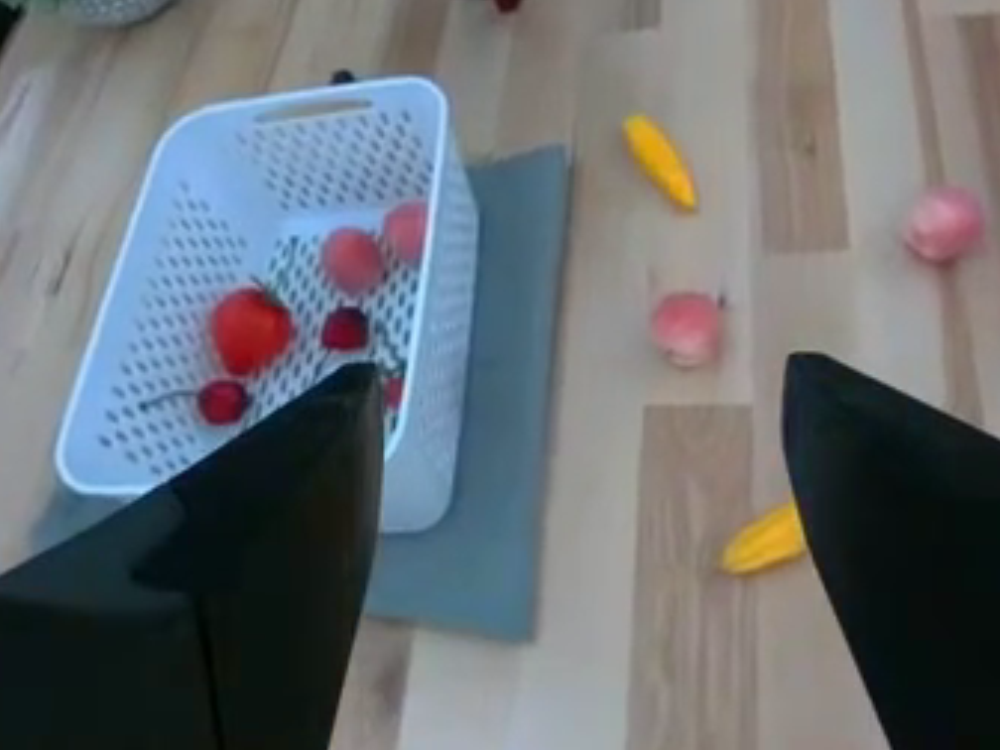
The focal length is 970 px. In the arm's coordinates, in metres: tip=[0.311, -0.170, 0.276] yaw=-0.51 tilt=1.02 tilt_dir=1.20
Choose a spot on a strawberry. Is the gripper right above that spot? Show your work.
Strawberry: at (251, 322)
Where the gripper would land: below the image
Error right in the image ≈ -0.187 m
Error up in the image ≈ 0.192 m
Image right, in the arm's axes = (cos(yaw), sin(yaw)) = (cos(-0.51), sin(-0.51)) = (0.873, -0.488)
Image up, in the arm's axes = (-sin(yaw), cos(yaw)) = (0.488, 0.873)
Move = error right × image right + error up × image up = -0.187 × (0.873, -0.488) + 0.192 × (0.488, 0.873) = (-0.070, 0.259) m
Goal = tip + move = (0.311, -0.170) + (-0.070, 0.259) = (0.241, 0.089) m
Distance to move = √((-0.070)² + 0.259²) = 0.268 m
Lined up (within 0.02 m)? 0.268 ≥ 0.02, so no
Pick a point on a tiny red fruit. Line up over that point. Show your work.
Tiny red fruit: at (224, 397)
Where the gripper would land: below the image
Error right in the image ≈ -0.200 m
Error up in the image ≈ 0.161 m
Image right, in the arm's axes = (cos(yaw), sin(yaw)) = (cos(-0.51), sin(-0.51)) = (0.873, -0.488)
Image up, in the arm's axes = (-sin(yaw), cos(yaw)) = (0.488, 0.873)
Move = error right × image right + error up × image up = -0.200 × (0.873, -0.488) + 0.161 × (0.488, 0.873) = (-0.096, 0.238) m
Goal = tip + move = (0.311, -0.170) + (-0.096, 0.238) = (0.215, 0.068) m
Distance to move = √((-0.096)² + 0.238²) = 0.257 m
Lined up before the move (within 0.02 m)? 0.257 ≥ 0.02, so no
